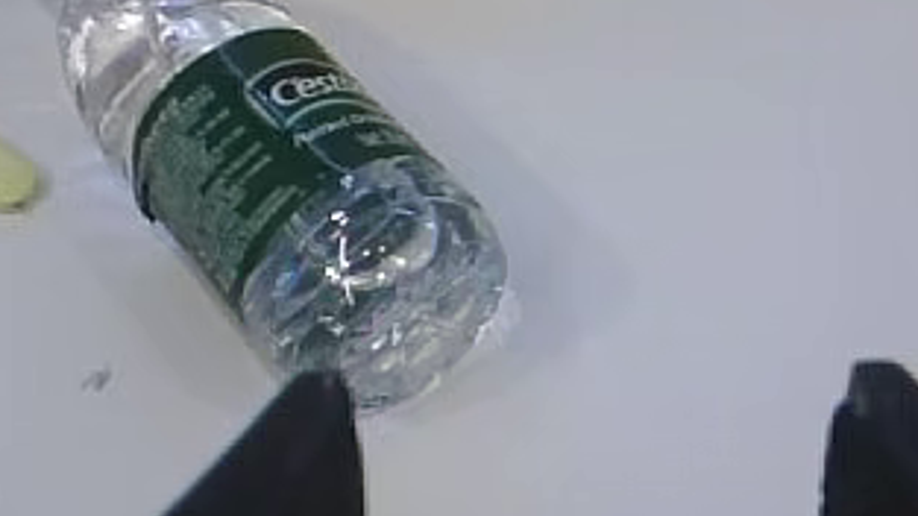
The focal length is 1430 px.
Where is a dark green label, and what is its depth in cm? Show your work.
Pixel: (259, 118)
Edges: (165, 225), (345, 74)
Size in pixels = √((345 - 165)² + (225 - 74)²) = 235 px
Real size ≈ 5.6 cm
Depth = focal length × real size / size in pixels = 1430 × 5.6 / 235 = 34.1 cm
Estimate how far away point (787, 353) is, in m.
0.36
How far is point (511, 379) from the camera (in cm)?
36.0
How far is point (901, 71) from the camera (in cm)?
42.3
